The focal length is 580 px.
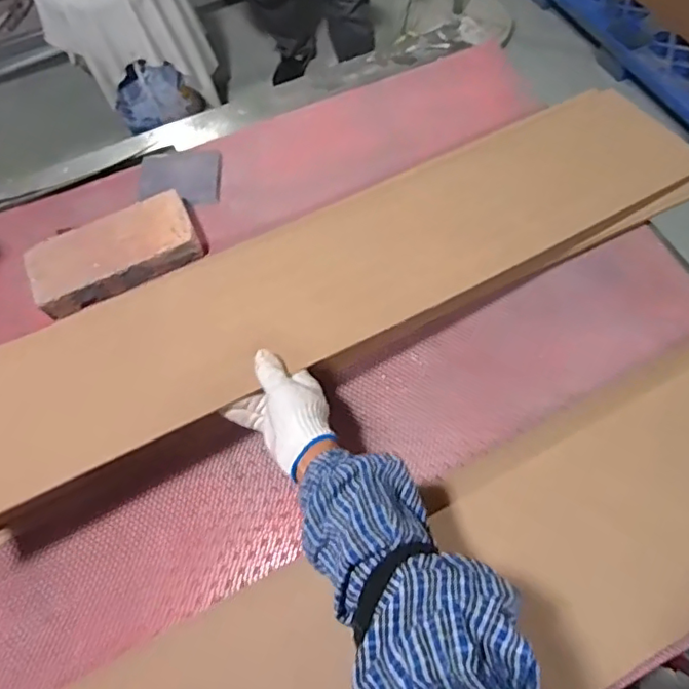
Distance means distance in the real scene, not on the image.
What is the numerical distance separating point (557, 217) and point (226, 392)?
18.44 inches

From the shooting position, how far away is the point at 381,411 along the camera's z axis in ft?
2.374

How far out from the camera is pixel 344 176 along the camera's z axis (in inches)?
34.63

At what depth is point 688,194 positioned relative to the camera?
0.747 m

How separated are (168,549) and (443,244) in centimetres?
47.7

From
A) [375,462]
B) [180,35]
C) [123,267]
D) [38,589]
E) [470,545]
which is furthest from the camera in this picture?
[180,35]

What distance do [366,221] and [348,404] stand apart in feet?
0.766

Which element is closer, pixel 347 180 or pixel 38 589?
pixel 38 589

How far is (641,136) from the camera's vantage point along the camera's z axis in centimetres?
80.1

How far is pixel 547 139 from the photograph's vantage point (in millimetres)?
831

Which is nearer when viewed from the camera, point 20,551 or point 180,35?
point 20,551

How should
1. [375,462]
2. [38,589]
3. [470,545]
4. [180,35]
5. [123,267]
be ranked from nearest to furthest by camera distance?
[375,462], [470,545], [38,589], [123,267], [180,35]

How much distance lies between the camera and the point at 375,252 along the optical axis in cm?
71.6

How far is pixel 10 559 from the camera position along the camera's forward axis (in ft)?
2.290

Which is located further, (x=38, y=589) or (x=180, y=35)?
(x=180, y=35)

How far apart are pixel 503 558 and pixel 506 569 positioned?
1.1cm

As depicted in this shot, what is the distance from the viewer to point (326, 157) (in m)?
0.889

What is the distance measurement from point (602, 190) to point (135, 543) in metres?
0.729

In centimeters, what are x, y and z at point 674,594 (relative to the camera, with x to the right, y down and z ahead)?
(32.8, 24.6, 57.6)

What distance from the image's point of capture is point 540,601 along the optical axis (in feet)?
1.931

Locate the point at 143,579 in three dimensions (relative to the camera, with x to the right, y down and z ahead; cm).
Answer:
(-21.7, 25.4, 67.8)

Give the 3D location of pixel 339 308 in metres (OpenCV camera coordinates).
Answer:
(-0.004, -0.043, 0.672)

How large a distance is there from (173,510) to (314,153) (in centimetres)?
54.4
